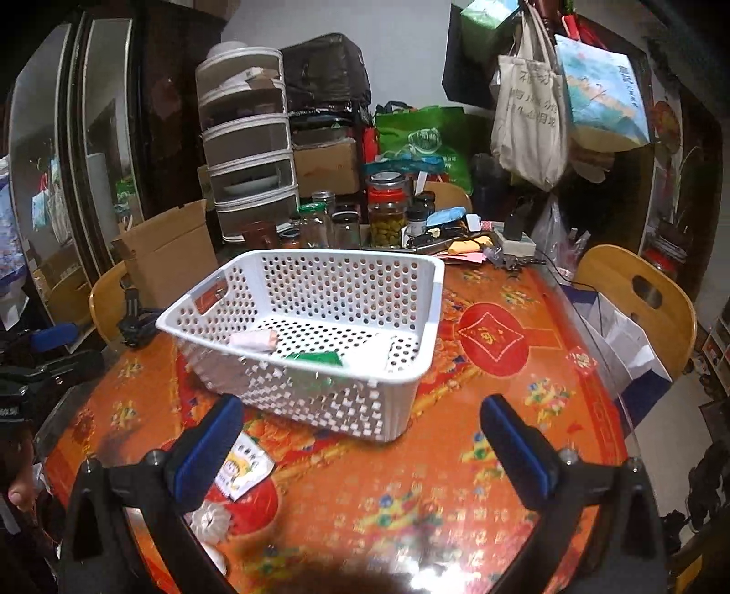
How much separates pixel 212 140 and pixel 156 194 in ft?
1.725

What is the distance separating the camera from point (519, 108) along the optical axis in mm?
525

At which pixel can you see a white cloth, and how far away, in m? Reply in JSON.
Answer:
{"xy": [369, 353], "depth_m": 0.336}

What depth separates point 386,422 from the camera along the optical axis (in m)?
0.231

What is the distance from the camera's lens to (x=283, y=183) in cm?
65.0

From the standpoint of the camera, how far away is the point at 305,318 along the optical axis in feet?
1.455

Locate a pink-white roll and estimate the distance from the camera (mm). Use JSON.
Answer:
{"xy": [252, 340], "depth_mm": 377}

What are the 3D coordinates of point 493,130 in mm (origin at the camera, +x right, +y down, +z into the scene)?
(384, -535, 626)

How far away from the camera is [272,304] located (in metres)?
0.452

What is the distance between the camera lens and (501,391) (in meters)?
0.305

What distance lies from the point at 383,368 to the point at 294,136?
0.963m

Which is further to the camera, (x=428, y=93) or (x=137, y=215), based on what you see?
(x=137, y=215)

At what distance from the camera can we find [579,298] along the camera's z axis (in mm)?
503

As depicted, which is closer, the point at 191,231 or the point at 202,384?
the point at 202,384

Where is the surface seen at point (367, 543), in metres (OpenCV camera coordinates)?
(0.004, 0.197, 0.182)

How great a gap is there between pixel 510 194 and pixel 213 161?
1.057 m

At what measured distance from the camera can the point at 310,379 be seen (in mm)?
210

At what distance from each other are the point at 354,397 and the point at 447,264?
0.456m

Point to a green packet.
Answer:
(315, 359)

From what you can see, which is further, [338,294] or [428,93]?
[428,93]
